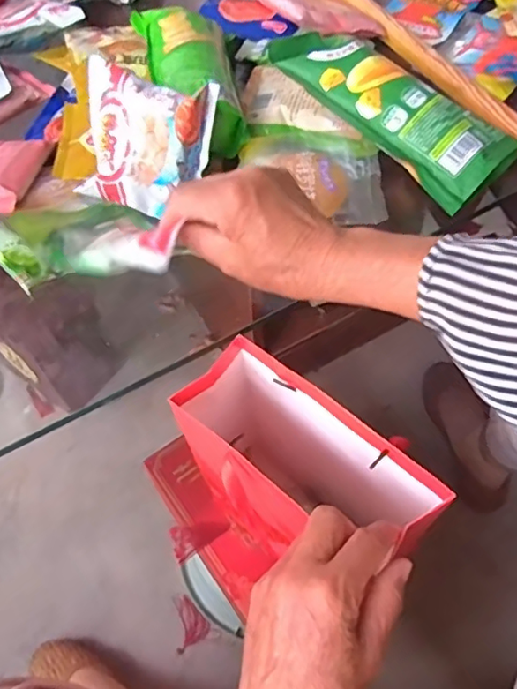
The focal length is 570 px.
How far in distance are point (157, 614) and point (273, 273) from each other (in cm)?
59.7

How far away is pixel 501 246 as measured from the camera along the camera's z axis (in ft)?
1.012

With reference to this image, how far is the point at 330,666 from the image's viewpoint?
29.7 centimetres

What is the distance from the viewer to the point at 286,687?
297mm

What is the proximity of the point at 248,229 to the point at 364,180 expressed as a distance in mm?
195

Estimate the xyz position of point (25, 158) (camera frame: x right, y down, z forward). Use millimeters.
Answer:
(-207, -166, 506)

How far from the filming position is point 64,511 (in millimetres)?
842

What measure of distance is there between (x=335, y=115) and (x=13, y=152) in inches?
11.45

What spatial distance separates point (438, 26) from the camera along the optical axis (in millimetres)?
639

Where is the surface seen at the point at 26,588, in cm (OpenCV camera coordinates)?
(-31.8, 33.4, 77.7)

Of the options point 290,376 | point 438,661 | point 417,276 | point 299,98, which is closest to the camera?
point 417,276

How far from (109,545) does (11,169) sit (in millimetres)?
544

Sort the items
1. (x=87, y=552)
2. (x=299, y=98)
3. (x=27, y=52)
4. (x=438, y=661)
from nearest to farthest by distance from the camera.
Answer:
(x=299, y=98)
(x=27, y=52)
(x=438, y=661)
(x=87, y=552)

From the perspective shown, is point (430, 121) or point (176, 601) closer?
point (430, 121)

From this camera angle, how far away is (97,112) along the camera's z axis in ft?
1.533

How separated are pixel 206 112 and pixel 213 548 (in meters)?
0.431

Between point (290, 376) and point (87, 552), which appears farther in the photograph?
point (87, 552)

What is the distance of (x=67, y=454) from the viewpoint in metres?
0.899

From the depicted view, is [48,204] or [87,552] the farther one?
[87,552]

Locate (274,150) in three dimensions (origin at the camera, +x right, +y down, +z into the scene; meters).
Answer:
(0.015, -0.178, 0.526)

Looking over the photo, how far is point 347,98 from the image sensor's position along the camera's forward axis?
501 millimetres

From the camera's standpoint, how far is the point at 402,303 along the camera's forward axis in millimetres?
333

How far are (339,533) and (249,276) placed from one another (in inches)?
6.59
